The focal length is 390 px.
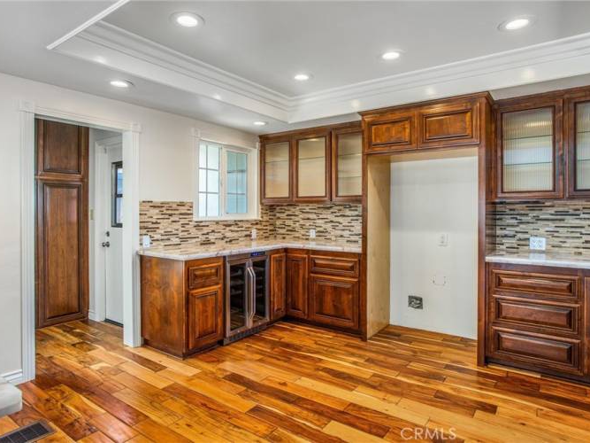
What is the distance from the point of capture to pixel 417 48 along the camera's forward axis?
114 inches

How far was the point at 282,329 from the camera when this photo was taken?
13.8ft

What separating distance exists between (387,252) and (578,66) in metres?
2.33

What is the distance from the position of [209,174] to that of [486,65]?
293 centimetres

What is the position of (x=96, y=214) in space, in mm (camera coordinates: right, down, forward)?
(-2337, -79, 4525)

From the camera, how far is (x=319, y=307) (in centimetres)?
420

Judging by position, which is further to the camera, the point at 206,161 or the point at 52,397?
the point at 206,161

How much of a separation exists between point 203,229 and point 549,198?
10.8ft

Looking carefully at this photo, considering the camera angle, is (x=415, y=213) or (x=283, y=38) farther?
(x=415, y=213)

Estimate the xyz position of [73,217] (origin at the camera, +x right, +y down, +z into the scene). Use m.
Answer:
(-2.59, -0.05, 4.49)

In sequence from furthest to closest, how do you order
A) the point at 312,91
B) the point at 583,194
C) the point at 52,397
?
the point at 312,91, the point at 583,194, the point at 52,397

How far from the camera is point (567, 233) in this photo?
342cm

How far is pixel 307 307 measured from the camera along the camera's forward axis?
428 cm

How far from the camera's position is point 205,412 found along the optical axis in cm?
247

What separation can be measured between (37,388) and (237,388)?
1.45m

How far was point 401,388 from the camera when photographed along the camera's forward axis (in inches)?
111

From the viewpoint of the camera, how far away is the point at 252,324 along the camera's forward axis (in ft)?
13.1

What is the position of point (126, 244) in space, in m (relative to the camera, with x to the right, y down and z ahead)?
(-1.59, 0.22, 3.62)

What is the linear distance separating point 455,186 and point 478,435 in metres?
2.41

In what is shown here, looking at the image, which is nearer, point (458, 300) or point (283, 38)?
point (283, 38)

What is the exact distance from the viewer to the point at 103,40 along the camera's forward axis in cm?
252

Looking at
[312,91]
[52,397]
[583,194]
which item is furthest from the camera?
[312,91]

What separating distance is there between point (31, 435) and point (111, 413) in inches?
16.8
